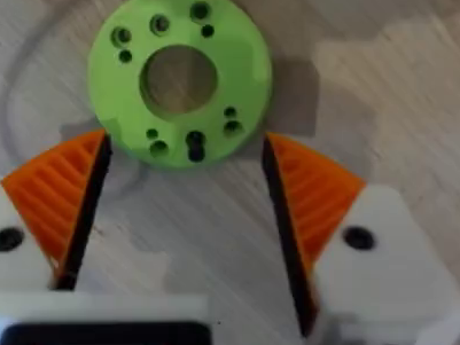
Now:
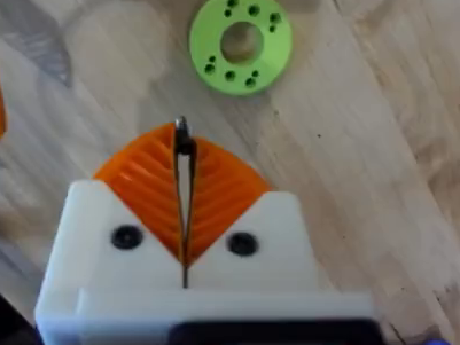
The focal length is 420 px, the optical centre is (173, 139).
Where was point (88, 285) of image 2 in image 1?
on the gripper
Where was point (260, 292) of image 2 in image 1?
on the gripper
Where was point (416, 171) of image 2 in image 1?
out of view
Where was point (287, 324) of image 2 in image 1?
on the gripper
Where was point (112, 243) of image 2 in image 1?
on the gripper
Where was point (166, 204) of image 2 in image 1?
on the gripper
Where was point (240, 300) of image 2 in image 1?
on the gripper
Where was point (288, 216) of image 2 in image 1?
on the gripper
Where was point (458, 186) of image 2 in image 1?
out of view
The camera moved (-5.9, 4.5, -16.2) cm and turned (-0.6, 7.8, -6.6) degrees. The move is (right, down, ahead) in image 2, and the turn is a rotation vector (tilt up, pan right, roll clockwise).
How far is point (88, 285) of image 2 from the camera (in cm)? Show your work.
Match in image 1: it moves with the camera, so can't triangulate
Estimated depth ≈ 12.4 cm
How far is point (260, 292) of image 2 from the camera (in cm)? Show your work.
Match in image 1: it moves with the camera, so can't triangulate
Estimated depth ≈ 11.7 cm
